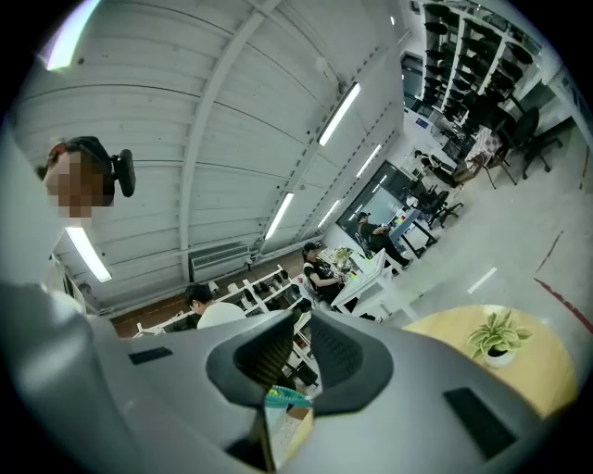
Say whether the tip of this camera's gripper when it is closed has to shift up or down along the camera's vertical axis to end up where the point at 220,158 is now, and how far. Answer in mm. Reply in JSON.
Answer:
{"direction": "up", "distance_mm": 1138}

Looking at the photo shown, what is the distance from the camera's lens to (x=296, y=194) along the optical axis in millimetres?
3337

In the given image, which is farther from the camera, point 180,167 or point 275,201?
point 275,201

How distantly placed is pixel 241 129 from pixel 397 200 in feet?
17.258

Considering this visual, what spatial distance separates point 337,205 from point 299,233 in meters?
1.716

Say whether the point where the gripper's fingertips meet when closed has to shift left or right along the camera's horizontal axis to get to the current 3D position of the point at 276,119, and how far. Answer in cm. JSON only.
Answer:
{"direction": "left", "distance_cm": 31.9}

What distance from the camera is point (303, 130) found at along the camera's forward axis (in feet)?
6.676

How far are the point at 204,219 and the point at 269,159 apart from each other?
1.476 metres

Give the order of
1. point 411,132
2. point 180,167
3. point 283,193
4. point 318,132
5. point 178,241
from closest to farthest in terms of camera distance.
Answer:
point 180,167
point 178,241
point 318,132
point 283,193
point 411,132

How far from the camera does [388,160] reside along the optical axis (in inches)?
171.36

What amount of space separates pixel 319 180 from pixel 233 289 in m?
3.336

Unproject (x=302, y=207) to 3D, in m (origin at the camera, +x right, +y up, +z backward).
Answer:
(0.087, 0.972, -4.060)

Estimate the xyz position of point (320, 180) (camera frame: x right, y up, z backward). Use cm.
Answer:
(55.2, 163.2, -356.1)

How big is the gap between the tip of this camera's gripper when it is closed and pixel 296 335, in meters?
3.130

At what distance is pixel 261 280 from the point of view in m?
2.968

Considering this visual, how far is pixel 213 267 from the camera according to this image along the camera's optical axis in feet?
9.030

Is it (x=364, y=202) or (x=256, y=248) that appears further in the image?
(x=364, y=202)

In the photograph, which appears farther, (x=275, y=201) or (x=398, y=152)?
(x=398, y=152)

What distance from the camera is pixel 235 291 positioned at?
2.560 metres

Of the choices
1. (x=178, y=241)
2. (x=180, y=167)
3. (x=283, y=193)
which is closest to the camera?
(x=180, y=167)

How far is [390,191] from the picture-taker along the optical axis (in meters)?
4.588

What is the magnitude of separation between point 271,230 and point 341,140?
2.685 m

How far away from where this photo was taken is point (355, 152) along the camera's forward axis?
355.7 centimetres

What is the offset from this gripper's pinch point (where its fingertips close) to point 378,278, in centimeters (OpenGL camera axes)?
(65.0, -25.3, -92.9)

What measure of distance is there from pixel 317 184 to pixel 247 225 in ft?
6.980

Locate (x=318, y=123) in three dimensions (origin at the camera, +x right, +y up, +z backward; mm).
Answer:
(336, 2115, -2077)

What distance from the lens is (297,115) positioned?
1.728m
